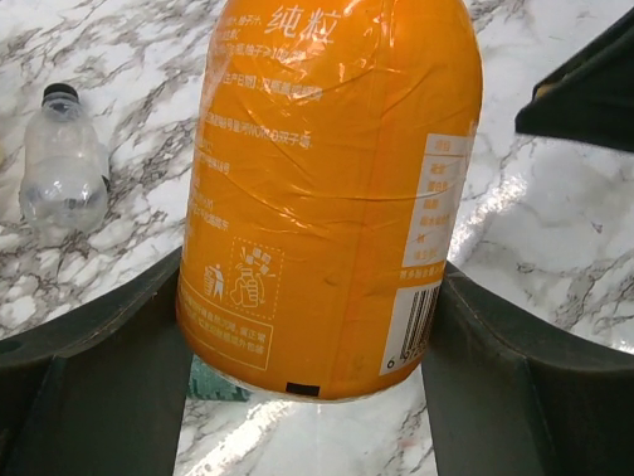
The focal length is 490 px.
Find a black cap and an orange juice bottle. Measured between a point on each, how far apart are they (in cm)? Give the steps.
Black cap: pixel (64, 91), depth ≈ 45.5 cm
Orange juice bottle: pixel (341, 101), depth ≈ 8.8 cm
Gap across the image ≈ 26.0 cm
Depth gap = 45.5 − 8.8 = 36.7 cm
Distance = √(gap across the image² + depth gap²) = √(26.0² + 36.7²) = 45.0 cm
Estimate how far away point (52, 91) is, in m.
0.450
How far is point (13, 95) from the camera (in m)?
0.489
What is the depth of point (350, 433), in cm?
34.1
